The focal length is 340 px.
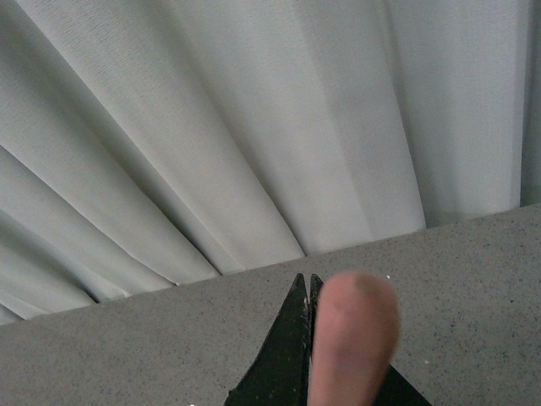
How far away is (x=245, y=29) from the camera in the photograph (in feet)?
0.916

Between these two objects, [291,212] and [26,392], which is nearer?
[291,212]

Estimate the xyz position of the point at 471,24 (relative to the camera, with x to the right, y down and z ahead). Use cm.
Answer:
(16.3, -14.8, 27.0)

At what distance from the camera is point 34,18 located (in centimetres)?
25.3

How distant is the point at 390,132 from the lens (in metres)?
0.340

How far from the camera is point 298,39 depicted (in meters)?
0.266

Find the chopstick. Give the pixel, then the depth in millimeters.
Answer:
(351, 339), 72 millimeters

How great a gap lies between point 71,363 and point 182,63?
50.8cm

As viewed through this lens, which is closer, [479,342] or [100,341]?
[479,342]

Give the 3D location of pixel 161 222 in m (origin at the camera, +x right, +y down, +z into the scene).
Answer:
(-0.147, 0.021, 0.452)

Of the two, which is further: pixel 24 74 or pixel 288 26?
pixel 24 74

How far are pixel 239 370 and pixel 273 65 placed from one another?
0.343m

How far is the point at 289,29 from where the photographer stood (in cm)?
26.2

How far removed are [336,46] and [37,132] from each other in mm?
301

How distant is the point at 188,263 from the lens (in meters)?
0.500

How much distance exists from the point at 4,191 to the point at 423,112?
491mm

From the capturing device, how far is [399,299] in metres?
0.382

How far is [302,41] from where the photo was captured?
0.266 m
